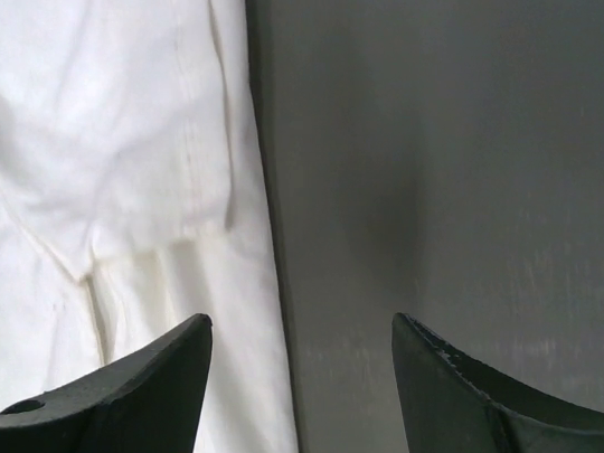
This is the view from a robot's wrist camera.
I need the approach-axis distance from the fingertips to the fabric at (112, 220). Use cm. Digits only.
6.1
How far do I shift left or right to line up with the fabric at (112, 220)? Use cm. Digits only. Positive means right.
-8.6
